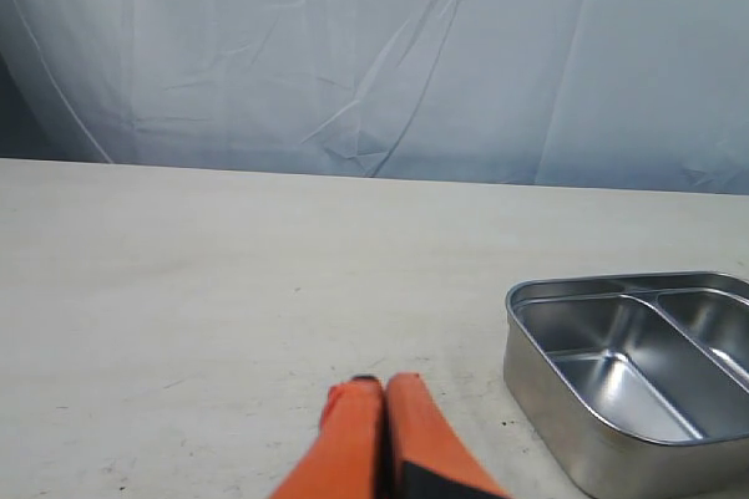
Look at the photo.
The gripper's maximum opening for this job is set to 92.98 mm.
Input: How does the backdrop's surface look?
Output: It looks creased and wrinkled, like a hanging sheet.
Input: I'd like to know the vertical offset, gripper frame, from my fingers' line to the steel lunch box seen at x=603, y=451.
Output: Should be 13.3 cm down.
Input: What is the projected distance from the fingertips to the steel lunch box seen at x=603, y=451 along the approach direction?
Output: Roughly 16.3 cm.
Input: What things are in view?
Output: A pale tabletop, a divided metal container, a small red object, orange and black gripper fingers and a bluish-grey sheet behind.
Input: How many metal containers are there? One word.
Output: One
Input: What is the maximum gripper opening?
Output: The maximum gripper opening is 92.98 mm.
